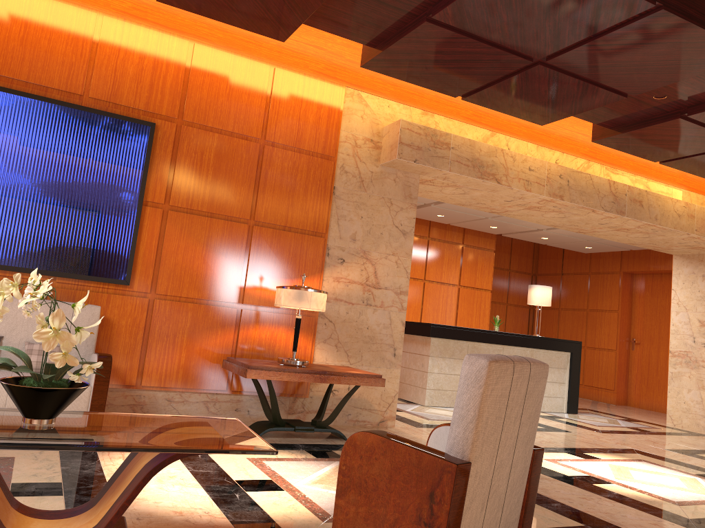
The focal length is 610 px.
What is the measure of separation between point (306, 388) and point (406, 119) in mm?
3078

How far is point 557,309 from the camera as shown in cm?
1392

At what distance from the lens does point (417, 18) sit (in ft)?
15.2

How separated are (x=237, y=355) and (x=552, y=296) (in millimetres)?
10164

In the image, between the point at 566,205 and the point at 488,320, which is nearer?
the point at 566,205

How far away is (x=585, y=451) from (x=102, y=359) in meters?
4.75

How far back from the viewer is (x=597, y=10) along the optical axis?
410 centimetres

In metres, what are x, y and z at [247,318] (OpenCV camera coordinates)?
(-0.99, 0.74, 5.73)

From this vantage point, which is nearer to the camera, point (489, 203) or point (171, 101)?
point (171, 101)

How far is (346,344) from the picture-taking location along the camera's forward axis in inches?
245

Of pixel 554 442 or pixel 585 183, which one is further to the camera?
pixel 585 183

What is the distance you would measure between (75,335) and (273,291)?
11.5ft

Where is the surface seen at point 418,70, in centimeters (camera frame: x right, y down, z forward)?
(58, -149, 536)

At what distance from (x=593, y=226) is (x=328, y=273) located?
14.2ft

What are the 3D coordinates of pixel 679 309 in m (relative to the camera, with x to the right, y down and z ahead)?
(5.27, 1.12, 9.83)

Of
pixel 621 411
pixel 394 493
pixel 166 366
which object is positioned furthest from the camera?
pixel 621 411

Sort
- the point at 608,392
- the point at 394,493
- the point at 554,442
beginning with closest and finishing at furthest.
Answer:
the point at 394,493 → the point at 554,442 → the point at 608,392

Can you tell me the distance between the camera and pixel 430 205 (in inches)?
370

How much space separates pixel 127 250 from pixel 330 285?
6.53ft

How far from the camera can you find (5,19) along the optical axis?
196 inches

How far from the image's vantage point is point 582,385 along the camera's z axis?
1296 cm

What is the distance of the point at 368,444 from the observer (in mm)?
2466

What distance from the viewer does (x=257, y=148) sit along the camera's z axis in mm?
5895
